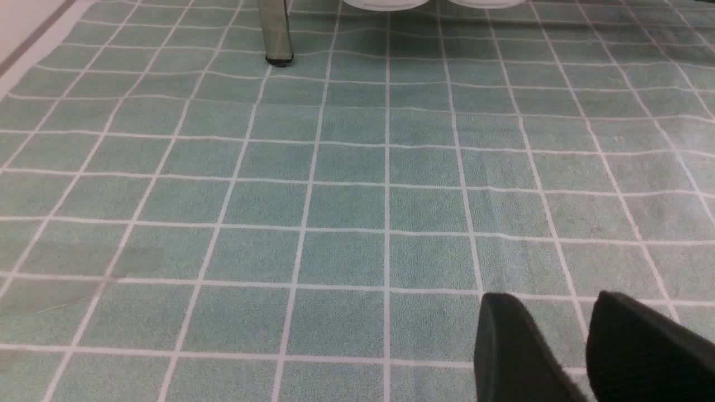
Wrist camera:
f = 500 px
In this image, the depth of the surface at x=361, y=17 is roughly 50.6cm.
From where the picture was taken, the surface at x=523, y=276 is about 27.4cm away.
From where the picture was taken, the surface at x=294, y=220 is about 30.3cm away.
In the comparison between the surface at x=157, y=276 and the surface at x=336, y=55, the closer to the camera is the surface at x=157, y=276.
The surface at x=455, y=306 appears at a camera distance of 26.0cm.
Going straight from the surface at x=361, y=17 to the surface at x=294, y=220 covers 28.6cm.
As far as I can tell, the surface at x=433, y=276 is 27.4cm from the camera.
